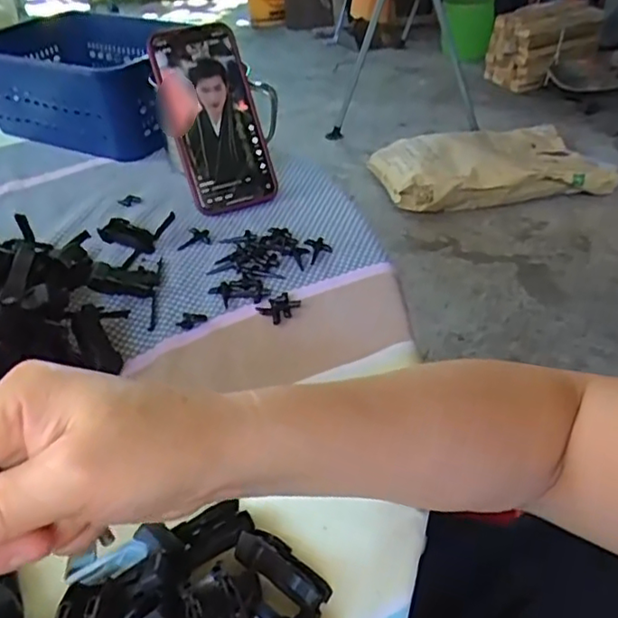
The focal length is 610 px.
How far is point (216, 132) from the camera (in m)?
0.528
